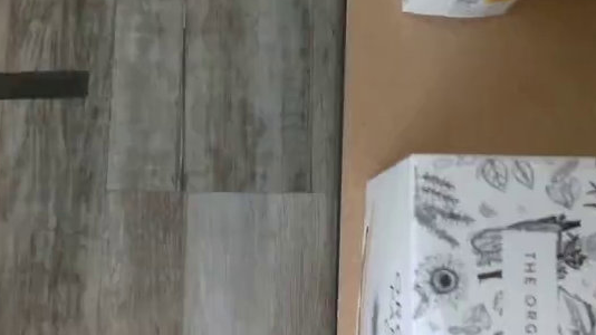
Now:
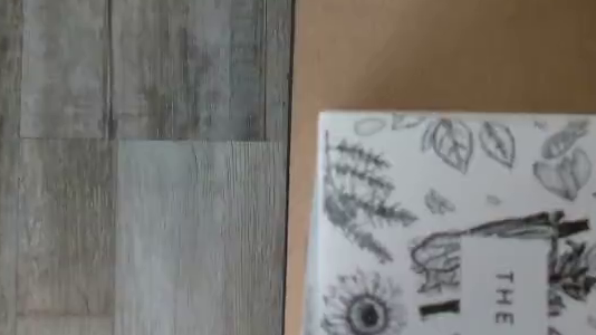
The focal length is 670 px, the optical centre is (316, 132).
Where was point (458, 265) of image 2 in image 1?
[500, 248]
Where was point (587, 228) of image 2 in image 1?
[579, 225]
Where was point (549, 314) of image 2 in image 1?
[558, 278]
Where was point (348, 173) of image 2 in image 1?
[430, 192]
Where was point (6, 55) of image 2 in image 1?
[96, 122]
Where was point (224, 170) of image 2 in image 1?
[277, 218]
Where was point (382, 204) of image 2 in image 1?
[452, 211]
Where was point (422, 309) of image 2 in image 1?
[479, 276]
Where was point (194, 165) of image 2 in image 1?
[251, 214]
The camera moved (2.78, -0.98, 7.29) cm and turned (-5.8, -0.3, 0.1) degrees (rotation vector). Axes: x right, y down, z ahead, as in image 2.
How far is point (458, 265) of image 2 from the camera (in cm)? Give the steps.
Match in image 1: (500, 248)
Lens distortion: small
Corrected for the turn = (500, 248) rotated by (5.8, 0.3, -0.1) degrees = (502, 179)
Shift in y = 179 − 265 = -86 px
Pixels from centre = 179 − 132 = 47 px
Depth = (focal length × move down − pixels from centre × move ahead) / shift = (670 × (-0.98) − 47 × 7.29) / (-86) = (-656.6 − 342.63) / (-86) = -999.23 / (-86) = 11.6 cm
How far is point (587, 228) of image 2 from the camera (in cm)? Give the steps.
Match in image 1: (579, 225)
Lens distortion: small
Corrected for the turn = (579, 225) rotated by (5.8, 0.3, -0.1) degrees = (581, 156)
Shift in y = 156 − 228 = -72 px
Pixels from centre = 156 − 132 = 24 px
Depth = (focal length × move down − pixels from centre × move ahead) / shift = (670 × (-0.98) − 24 × 7.29) / (-72) = (-656.6 − 174.96) / (-72) = -831.56 / (-72) = 11.5 cm
